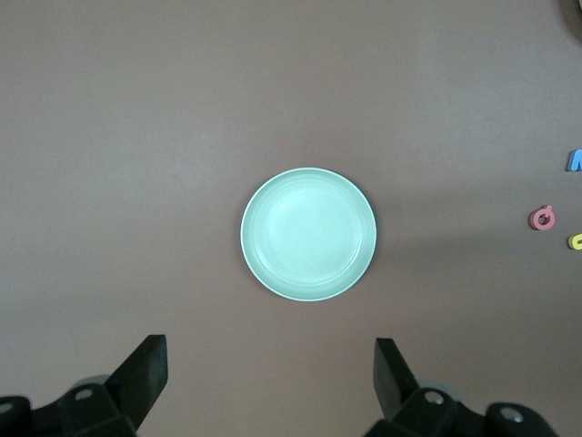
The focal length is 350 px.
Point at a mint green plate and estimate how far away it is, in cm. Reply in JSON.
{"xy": [307, 228], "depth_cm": 54.1}
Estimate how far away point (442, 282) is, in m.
0.554
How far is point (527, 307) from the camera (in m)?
0.559
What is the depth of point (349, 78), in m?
0.517
